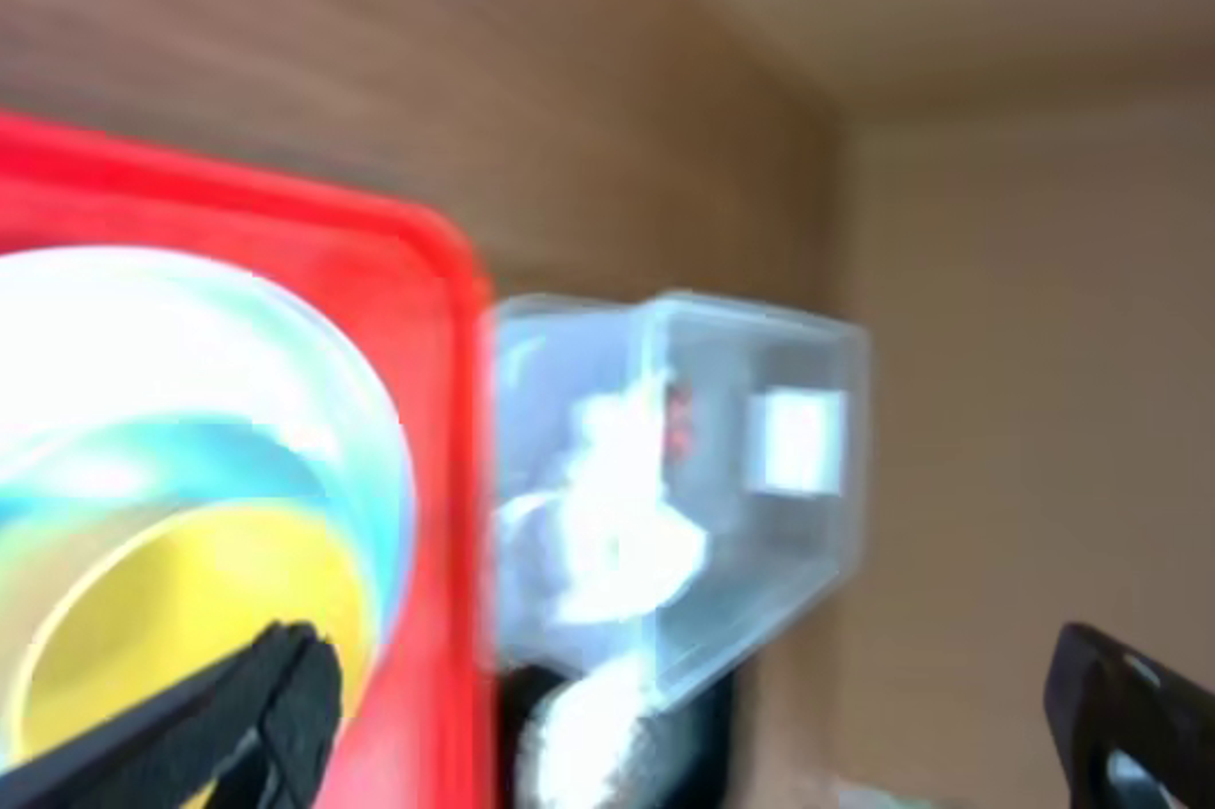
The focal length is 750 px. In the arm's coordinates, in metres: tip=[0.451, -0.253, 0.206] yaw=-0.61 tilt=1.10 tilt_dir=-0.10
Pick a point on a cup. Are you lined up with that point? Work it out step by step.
Cup: pixel (97, 649)
Going straight down, the gripper lands at: (193, 550)
Error right in the picture ≈ -0.016 m
Error up in the picture ≈ -0.017 m
Picture right, in the arm's axes = (cos(yaw), sin(yaw)) = (cos(-0.61), sin(-0.61)) = (0.820, -0.573)
Picture up, in the arm's axes = (-sin(yaw), cos(yaw)) = (0.573, 0.820)
Move = error right · picture right + error up · picture up = -0.016 · (0.820, -0.573) + (-0.017) · (0.573, 0.820) = (-0.023, -0.005) m
Goal = tip + move = (0.451, -0.253) + (-0.023, -0.005) = (0.428, -0.258) m
Distance to move = √((-0.023)² + (-0.005)²) = 0.024 m
Lined up (within 0.02 m)? 0.024 ≥ 0.02, so no
